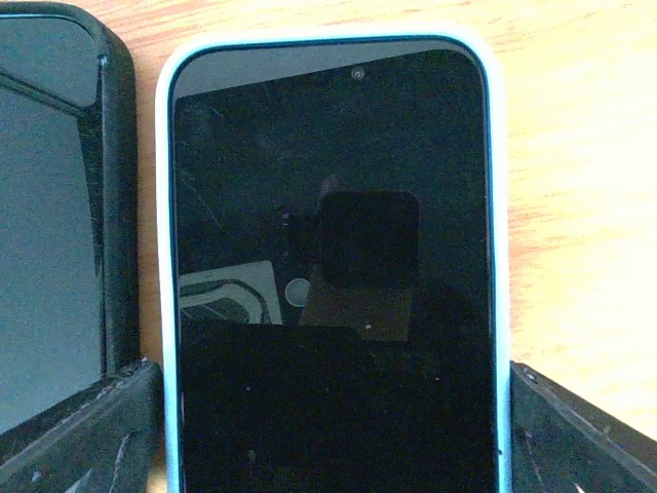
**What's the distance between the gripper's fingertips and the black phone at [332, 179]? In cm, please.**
4.9cm.

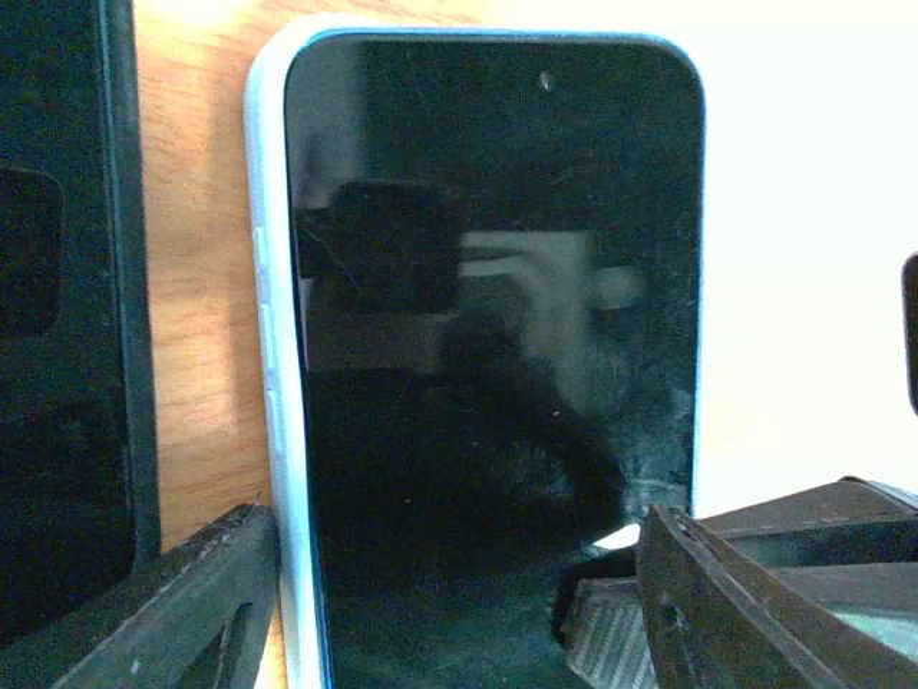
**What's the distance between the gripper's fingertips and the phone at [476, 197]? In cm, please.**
5.7cm.

